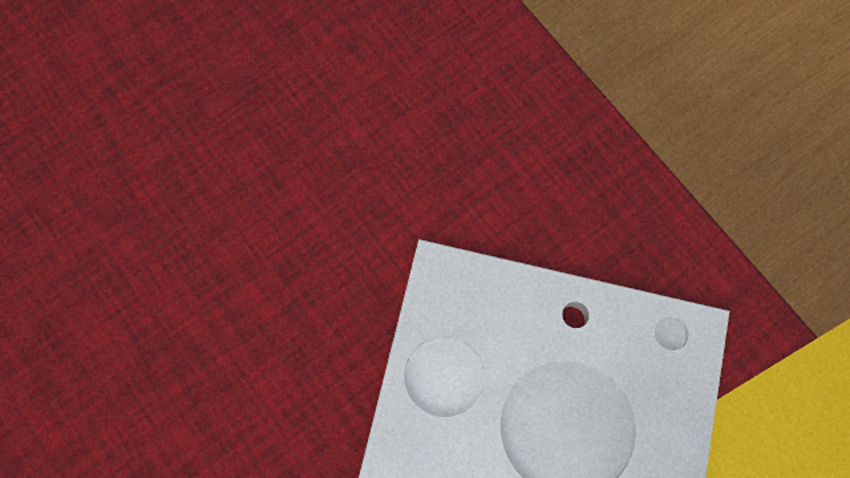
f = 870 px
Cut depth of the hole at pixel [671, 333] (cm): 0.3
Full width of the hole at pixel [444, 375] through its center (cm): 2.7
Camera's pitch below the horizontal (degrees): 74
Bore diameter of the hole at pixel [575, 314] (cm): 0.9
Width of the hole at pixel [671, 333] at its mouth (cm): 1.2
